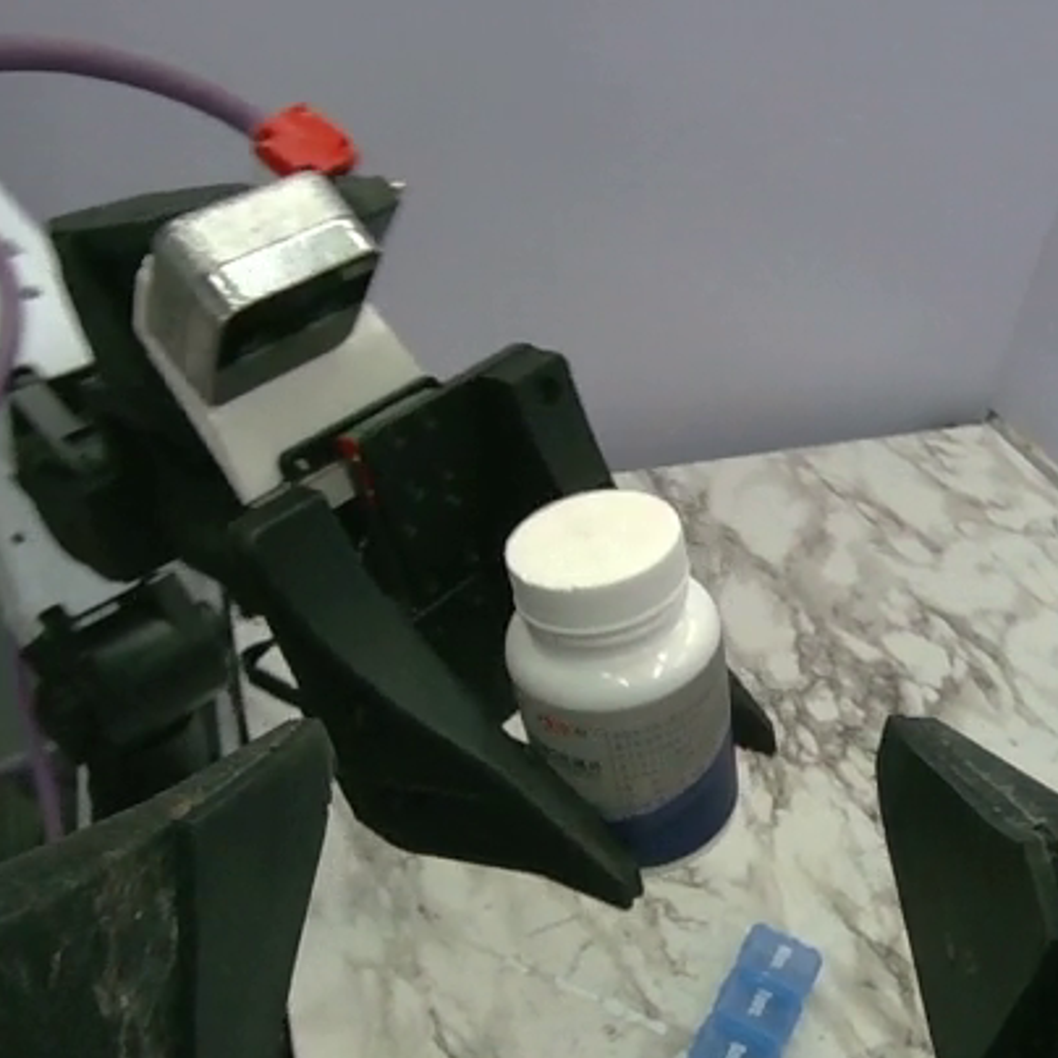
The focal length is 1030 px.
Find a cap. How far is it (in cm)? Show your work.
Location: (598, 559)
Edge pixels: (512, 581), (683, 541)
Apparent span = sqrt((683 - 512)^2 + (581 - 541)^2) = 176 px
Physical span ≈ 3.7 cm
Distance = focal length * physical span / apparent span = 1030 * 3.7 / 176 = 21.7 cm
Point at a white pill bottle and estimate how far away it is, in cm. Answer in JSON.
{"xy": [614, 632], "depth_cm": 21.5}
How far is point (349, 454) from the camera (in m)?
0.253
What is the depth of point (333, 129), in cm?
24.1
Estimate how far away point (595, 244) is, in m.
0.780
